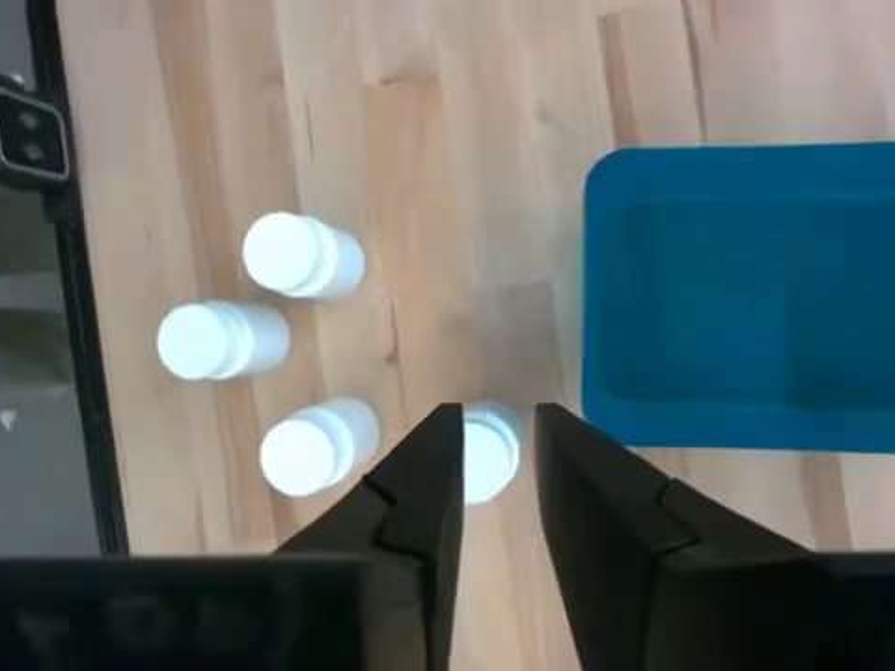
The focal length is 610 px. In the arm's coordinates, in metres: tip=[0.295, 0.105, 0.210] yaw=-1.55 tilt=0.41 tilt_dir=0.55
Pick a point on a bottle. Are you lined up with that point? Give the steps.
Bottle: pixel (222, 336)
Where the gripper would land: (560, 363)
Error right in the image ~ -0.151 m
Error up in the image ~ 0.014 m
Image right, in the arm's axes = (cos(yaw), sin(yaw)) = (cos(-1.55), sin(-1.55)) = (0.021, -1.000)
Image up, in the arm's axes = (-sin(yaw), cos(yaw)) = (1.000, 0.021)
Move = error right * image right + error up * image up = -0.151 * (0.021, -1.000) + 0.014 * (1.000, 0.021) = (0.011, 0.151) m
New position = tip + move = (0.295, 0.105) + (0.011, 0.151) = (0.306, 0.256) m
Distance to move = sqrt(0.011**2 + 0.151**2) = 0.151 m
Lined up (within 0.02 m)? 0.151 >= 0.02, so no
